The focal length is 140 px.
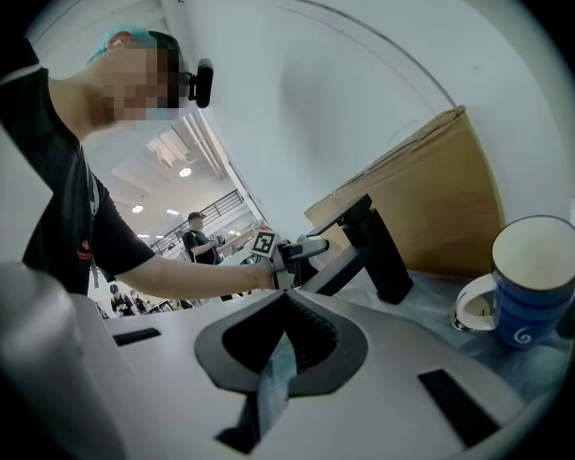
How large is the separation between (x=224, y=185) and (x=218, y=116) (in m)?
5.814

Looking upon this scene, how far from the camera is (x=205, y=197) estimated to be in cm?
632.3

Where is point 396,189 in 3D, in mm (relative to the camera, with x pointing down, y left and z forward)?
(-61, -168, 182)

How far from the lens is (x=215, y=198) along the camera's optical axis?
21.554 ft

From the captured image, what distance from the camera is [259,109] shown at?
1.570ft

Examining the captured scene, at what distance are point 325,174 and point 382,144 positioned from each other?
20.2 centimetres

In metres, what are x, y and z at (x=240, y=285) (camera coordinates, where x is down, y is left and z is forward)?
(0.134, 0.113, 0.323)

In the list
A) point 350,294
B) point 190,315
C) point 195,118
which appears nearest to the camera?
point 190,315

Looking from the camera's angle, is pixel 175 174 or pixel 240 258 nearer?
pixel 240 258

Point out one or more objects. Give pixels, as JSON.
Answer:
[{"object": "blue cup", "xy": [536, 288]}]

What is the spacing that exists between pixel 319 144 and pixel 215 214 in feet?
23.567

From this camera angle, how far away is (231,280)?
0.320 m

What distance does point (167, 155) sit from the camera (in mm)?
3937

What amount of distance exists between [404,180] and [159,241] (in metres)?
8.949

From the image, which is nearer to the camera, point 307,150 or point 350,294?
point 350,294

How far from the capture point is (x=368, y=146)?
8.58 inches

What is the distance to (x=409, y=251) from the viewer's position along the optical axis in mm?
210

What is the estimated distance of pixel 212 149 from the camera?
4.712 meters
